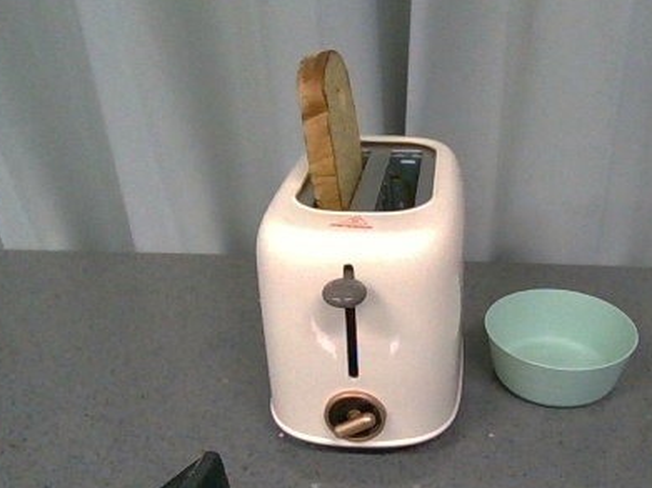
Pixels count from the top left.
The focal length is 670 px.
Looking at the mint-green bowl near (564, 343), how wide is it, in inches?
roughly 4.5 in

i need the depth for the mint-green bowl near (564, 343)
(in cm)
The camera is 57.9 cm from the mint-green bowl near (564, 343).

